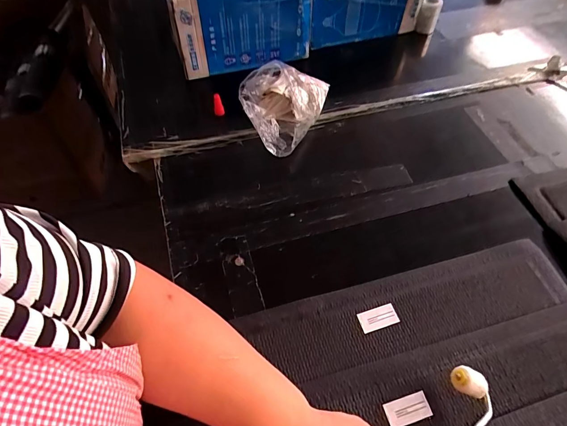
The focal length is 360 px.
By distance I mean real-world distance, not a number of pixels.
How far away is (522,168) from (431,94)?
23.0 cm

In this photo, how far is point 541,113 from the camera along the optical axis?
2.244 ft

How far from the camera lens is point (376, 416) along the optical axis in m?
0.389

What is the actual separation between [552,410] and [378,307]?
21.0 centimetres

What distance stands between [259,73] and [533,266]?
0.538m

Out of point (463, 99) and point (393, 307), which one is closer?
point (393, 307)

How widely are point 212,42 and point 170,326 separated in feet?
1.961

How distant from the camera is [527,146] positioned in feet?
2.121

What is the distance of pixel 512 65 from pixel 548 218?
42.3cm

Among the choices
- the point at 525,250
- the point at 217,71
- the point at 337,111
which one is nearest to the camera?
the point at 525,250

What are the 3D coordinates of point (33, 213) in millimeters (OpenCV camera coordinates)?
(-207, 1, 296)

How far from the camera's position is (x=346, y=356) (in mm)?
432

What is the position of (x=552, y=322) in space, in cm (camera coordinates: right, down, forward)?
(34.3, 13.9, 45.3)

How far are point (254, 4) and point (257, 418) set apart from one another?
0.706 meters

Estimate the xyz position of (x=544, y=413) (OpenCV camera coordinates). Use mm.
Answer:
(287, 220, 390)

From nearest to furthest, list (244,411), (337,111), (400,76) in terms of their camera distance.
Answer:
1. (244,411)
2. (337,111)
3. (400,76)

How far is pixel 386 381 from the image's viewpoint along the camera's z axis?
0.412 metres

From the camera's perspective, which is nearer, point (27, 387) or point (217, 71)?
point (27, 387)

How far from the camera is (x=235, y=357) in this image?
32.1 cm

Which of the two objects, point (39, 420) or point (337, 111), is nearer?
point (39, 420)

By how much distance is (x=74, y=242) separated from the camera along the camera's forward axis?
286mm

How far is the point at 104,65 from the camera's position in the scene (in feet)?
4.860

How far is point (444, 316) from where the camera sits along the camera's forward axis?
457mm
